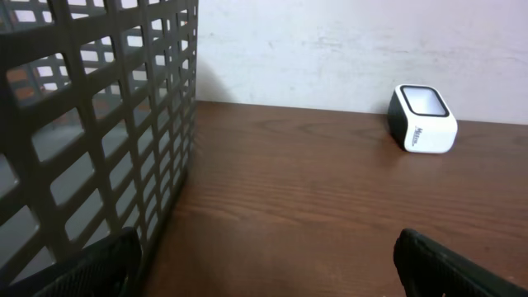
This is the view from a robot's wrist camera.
**How far must the end effector travel sideways and vertically to aim directly at the grey slatted basket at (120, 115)? I need it in cm.**
Correction is 8.3 cm to the left and 2.2 cm up.

**What forward advance puts the fingertips level with the grey slatted basket? I need it in cm.**
7.5 cm ahead.

